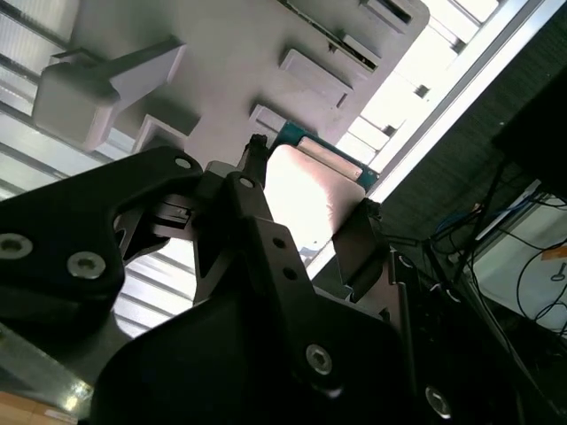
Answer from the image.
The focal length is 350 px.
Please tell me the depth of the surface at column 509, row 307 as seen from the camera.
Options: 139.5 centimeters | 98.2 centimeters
139.5 centimeters
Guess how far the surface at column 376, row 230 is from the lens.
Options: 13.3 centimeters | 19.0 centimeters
13.3 centimeters
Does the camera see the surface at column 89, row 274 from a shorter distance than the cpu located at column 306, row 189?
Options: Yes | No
Yes
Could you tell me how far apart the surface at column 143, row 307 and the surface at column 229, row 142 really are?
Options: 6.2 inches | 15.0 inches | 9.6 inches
9.6 inches
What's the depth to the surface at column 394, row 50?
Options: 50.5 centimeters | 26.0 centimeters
26.0 centimeters
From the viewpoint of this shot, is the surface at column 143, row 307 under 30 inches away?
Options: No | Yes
Yes
